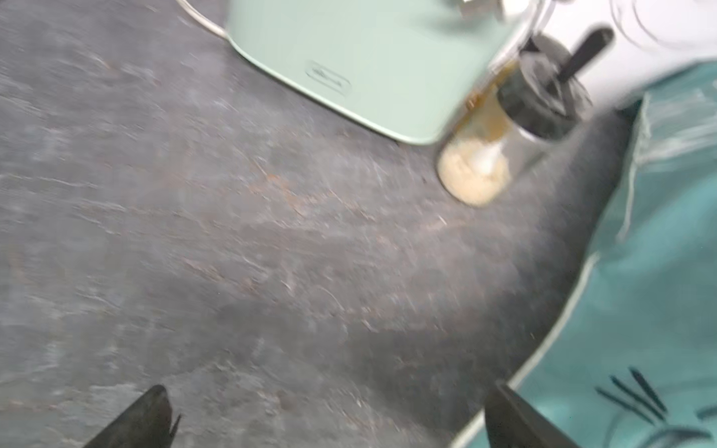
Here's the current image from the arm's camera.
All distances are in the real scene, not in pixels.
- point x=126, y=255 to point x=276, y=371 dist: 112 millimetres
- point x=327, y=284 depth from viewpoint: 237 millimetres
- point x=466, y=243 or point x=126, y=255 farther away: Point x=466, y=243
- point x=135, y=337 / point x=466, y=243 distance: 252 millimetres
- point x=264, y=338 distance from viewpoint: 205 millimetres
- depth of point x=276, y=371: 201 millimetres
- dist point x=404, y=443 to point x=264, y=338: 102 millimetres
